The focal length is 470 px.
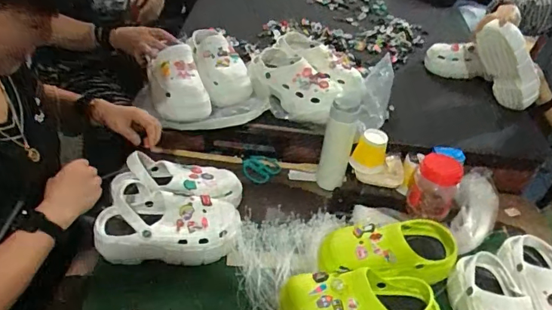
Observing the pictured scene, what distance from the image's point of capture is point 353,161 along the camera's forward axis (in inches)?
40.49

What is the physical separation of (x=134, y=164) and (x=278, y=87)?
1.276 ft

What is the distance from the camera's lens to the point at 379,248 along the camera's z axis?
2.645 feet

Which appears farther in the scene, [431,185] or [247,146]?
[247,146]

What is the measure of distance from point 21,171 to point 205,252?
0.328 meters

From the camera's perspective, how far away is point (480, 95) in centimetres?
124.2

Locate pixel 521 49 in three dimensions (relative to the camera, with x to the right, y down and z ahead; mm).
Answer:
(587, -253, 1113)

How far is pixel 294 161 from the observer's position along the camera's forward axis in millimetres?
1102

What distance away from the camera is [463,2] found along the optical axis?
1.886 metres

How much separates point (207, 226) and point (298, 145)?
333 mm

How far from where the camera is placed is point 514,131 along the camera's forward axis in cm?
110.6

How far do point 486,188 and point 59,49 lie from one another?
3.625ft

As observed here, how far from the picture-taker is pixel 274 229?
2.999ft

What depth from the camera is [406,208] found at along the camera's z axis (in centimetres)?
99.6

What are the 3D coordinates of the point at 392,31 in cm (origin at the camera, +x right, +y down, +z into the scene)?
(36.5, -38.5, 145.5)

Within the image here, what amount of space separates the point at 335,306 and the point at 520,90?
0.754 m

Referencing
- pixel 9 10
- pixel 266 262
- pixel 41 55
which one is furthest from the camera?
pixel 41 55

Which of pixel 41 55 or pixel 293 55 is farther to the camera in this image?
pixel 41 55

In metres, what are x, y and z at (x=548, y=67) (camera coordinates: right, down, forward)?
(0.768, -0.246, 1.312)

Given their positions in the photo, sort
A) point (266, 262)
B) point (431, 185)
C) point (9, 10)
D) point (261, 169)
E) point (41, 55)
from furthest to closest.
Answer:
point (41, 55) → point (261, 169) → point (431, 185) → point (266, 262) → point (9, 10)

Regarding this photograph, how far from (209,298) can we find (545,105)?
3.146ft

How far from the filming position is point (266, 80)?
108.5 cm

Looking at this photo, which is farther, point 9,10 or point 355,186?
point 355,186
